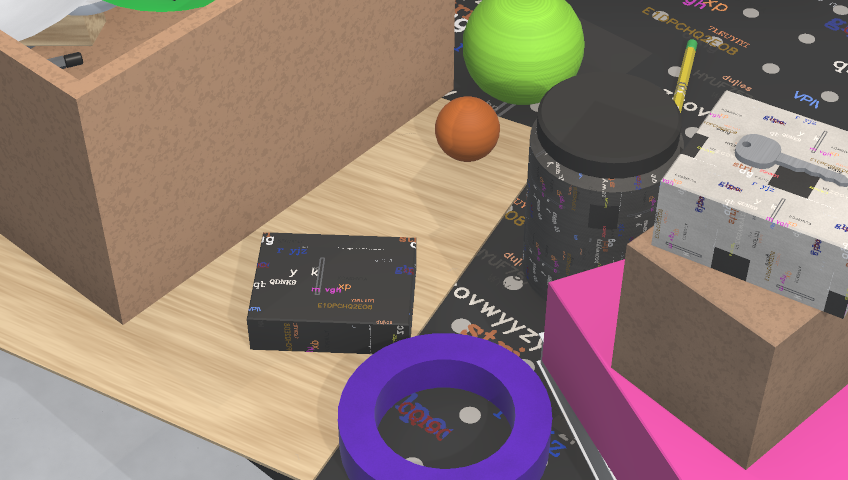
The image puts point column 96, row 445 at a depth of 1657 mm.
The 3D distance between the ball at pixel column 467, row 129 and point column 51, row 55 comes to 320 mm.
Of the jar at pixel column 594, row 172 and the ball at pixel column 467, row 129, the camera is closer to the jar.
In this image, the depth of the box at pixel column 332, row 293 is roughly 864 mm.
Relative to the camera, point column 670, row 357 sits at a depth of 701 mm.
